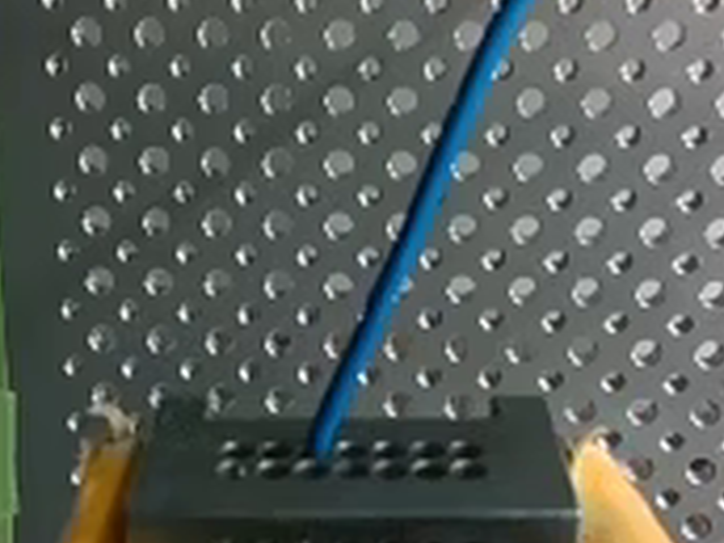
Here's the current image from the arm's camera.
The photo places the surface at <242, 368> at a depth of 42.4 cm.
In camera coordinates, the surface at <511, 355> has a depth of 42.0 cm.
Measured from the camera, the surface at <553, 204> is 40.6 cm away.
